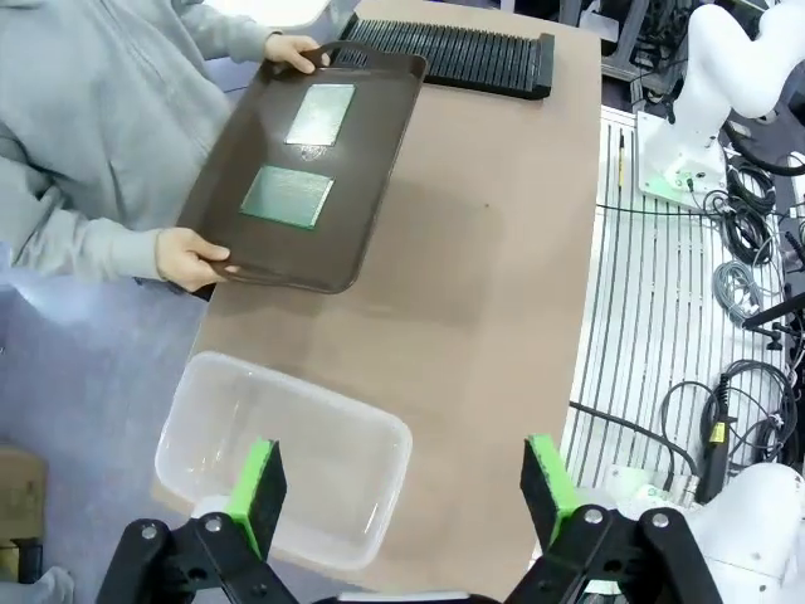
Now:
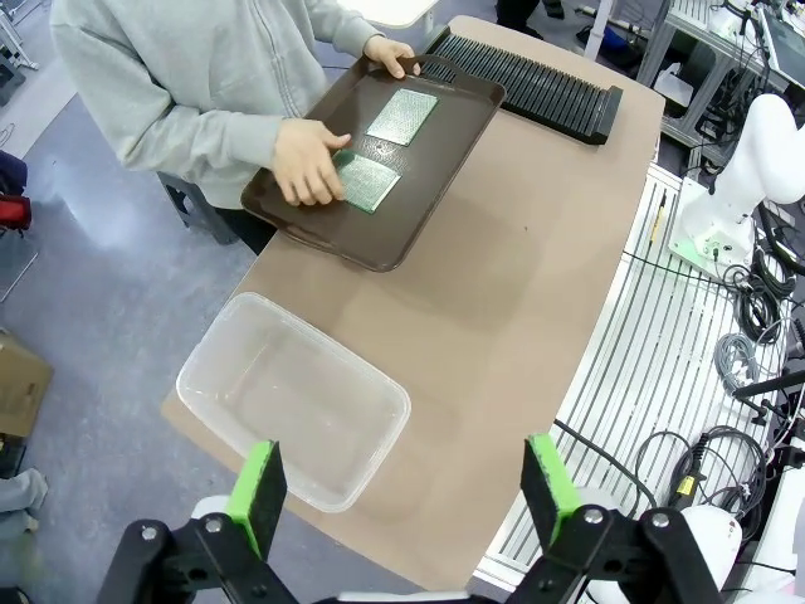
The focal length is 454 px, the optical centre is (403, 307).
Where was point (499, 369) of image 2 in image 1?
[496, 366]
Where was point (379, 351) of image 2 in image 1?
[361, 379]
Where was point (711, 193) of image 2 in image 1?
[671, 122]
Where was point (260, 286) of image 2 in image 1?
[216, 341]
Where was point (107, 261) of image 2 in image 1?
[71, 338]
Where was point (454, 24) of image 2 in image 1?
[360, 8]
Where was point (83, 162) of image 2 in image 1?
hidden
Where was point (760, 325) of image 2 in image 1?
[751, 246]
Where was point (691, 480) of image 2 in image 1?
[721, 425]
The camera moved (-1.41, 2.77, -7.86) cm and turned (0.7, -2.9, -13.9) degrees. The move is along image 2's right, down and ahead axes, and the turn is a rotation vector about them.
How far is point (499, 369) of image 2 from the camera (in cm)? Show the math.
In image 1: (496, 366)
Lens distortion: small
With the camera's turn undone = (496, 366) rotated by (-0.7, 2.9, 13.9) degrees = (502, 396)
Parallax in y = 396 − 369 = 27 px
Pixels from centre = 396 − 307 = 89 px
Depth = (focal length × move down − pixels from centre × move ahead) ÷ parallax = (454 × 2.77 − 89 × (-7.86)) ÷ 27 = (1257.58 − (-699.54)) ÷ 27 = 1957.12 ÷ 27 = 72.5 cm
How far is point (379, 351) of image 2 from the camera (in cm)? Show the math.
In image 1: (361, 379)
Lens distortion: small
With the camera's turn undone = (361, 379) rotated by (-0.7, 2.9, 13.9) degrees = (367, 375)
Parallax in y = 375 − 351 = 24 px
Pixels from centre = 375 − 307 = 68 px
Depth = (focal length × move down − pixels from centre × move ahead) ÷ parallax = (454 × 2.77 − 68 × (-7.86)) ÷ 24 = (1257.58 − (-534.48)) ÷ 24 = 1792.06 ÷ 24 = 74.7 cm
